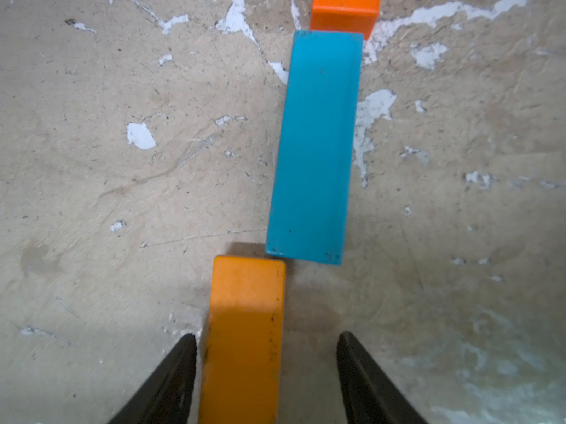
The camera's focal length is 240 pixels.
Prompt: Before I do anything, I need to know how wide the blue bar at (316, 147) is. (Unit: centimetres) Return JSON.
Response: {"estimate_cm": 2.8}

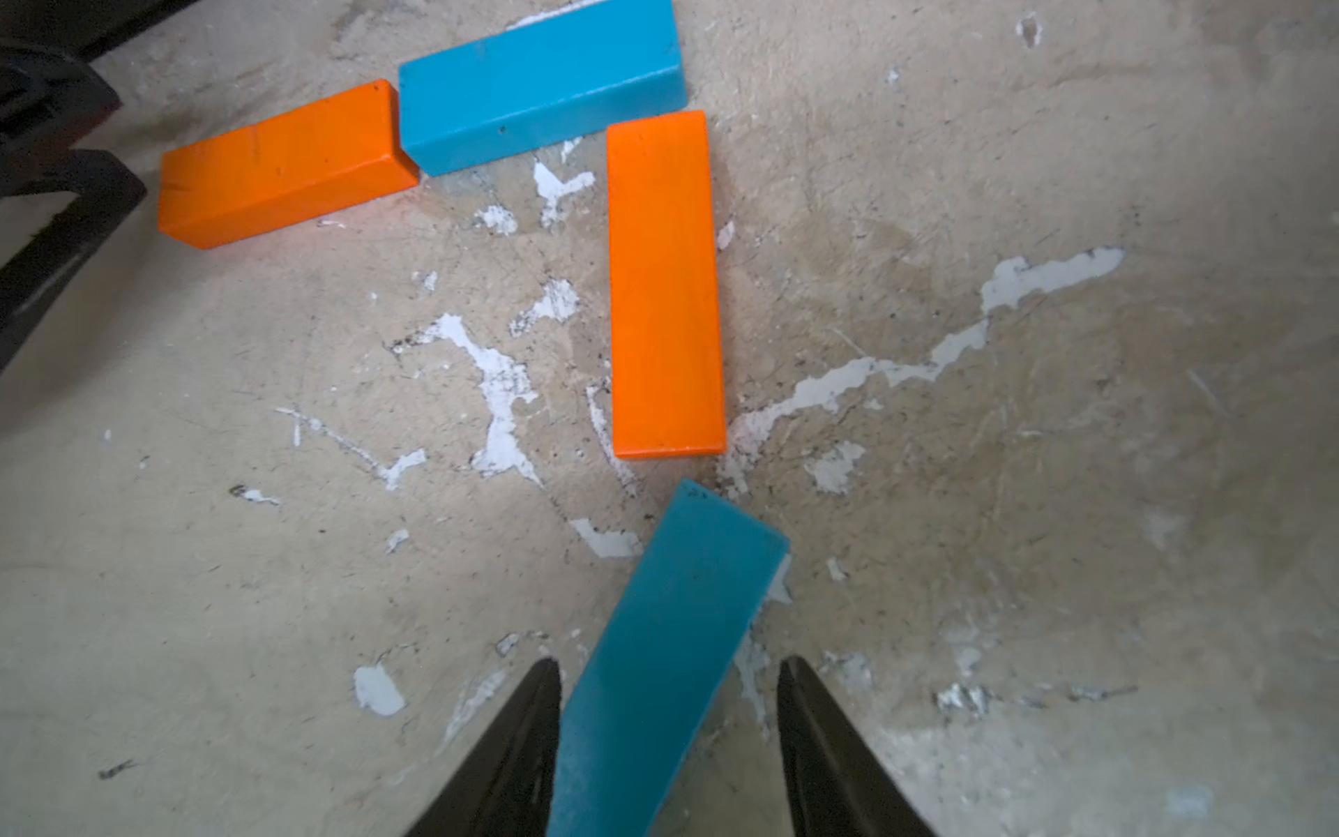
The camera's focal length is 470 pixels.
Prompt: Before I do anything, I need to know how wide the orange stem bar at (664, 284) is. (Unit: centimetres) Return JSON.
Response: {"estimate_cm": 2.9}

